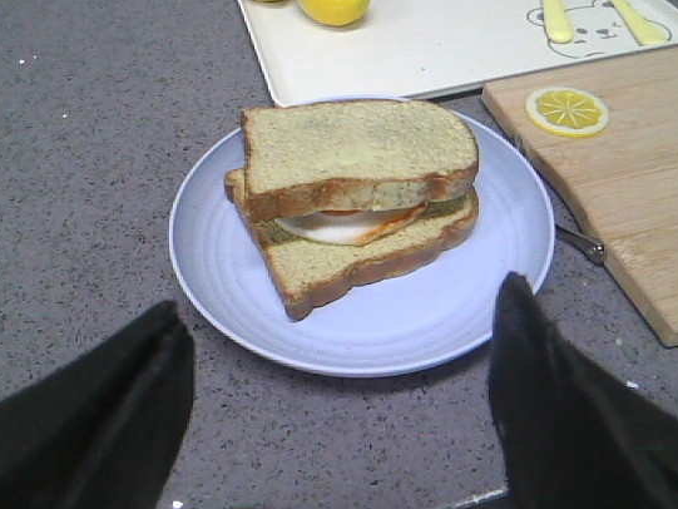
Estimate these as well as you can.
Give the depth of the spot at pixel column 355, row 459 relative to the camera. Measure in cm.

29.8 cm.

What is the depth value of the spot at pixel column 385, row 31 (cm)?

55.8 cm.

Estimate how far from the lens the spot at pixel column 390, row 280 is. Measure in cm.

36.5 cm.

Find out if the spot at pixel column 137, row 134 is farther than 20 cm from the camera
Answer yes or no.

Yes.

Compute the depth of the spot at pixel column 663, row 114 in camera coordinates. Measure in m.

0.435 m.

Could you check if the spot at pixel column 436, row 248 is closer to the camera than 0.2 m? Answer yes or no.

No.

